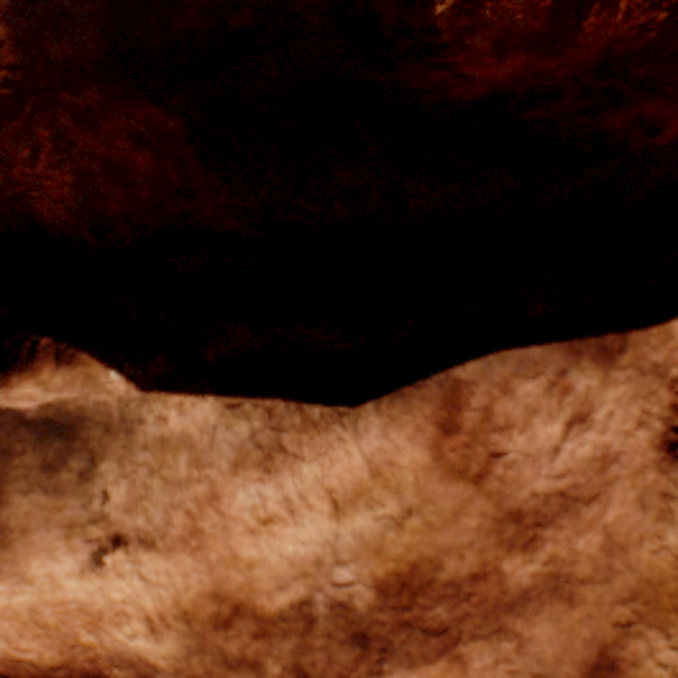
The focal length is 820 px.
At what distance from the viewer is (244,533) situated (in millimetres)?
3776

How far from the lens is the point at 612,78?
185 centimetres

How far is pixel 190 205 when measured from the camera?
9.36ft

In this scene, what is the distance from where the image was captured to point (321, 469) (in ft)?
12.0

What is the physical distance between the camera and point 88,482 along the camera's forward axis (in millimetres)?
4143

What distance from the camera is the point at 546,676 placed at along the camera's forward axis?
394 centimetres

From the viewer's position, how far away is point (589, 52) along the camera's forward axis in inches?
68.8

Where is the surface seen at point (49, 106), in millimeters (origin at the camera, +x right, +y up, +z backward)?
(-934, 759, -2547)

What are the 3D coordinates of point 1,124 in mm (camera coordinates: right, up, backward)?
(-1140, 734, -2665)

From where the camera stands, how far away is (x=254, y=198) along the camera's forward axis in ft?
9.07

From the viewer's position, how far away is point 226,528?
12.5 ft

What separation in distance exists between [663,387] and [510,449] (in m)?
0.76

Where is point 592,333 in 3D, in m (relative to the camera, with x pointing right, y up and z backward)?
(1.09, 0.04, -3.61)

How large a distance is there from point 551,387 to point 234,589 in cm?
169
